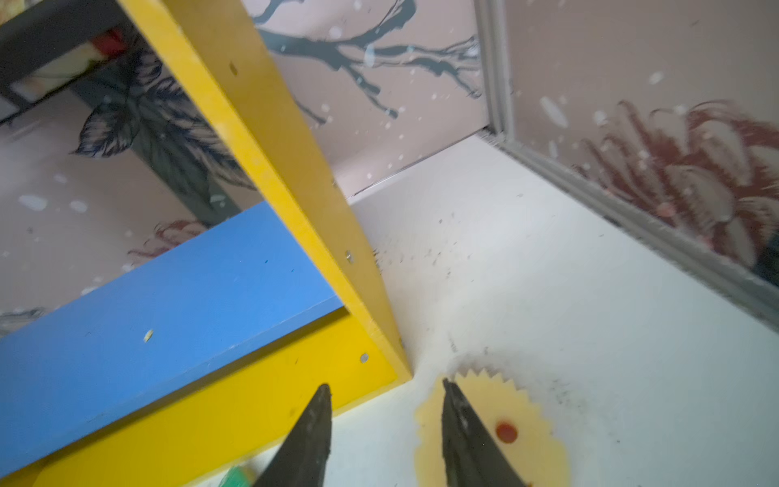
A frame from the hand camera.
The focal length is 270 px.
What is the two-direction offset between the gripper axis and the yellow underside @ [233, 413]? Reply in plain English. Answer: Shift 7.0in left and 8.6in down.
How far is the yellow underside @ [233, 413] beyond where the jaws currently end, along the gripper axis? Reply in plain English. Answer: Approx. 5.3in.
